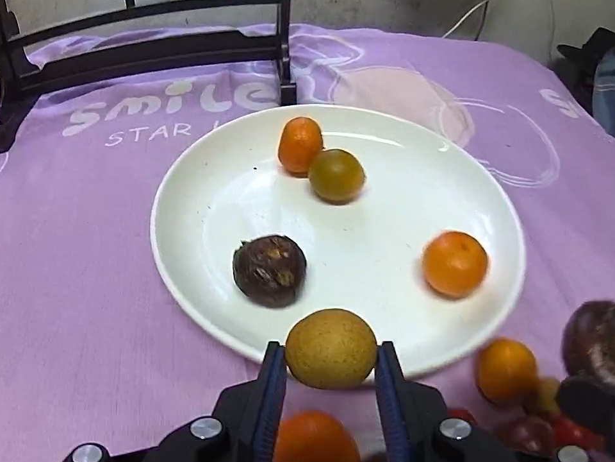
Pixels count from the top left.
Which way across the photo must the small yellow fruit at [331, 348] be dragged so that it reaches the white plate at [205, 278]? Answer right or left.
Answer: left
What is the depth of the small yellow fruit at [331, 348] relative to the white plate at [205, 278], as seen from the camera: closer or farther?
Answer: closer
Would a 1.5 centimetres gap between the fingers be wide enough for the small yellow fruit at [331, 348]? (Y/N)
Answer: N
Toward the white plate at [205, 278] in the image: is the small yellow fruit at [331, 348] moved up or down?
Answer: up
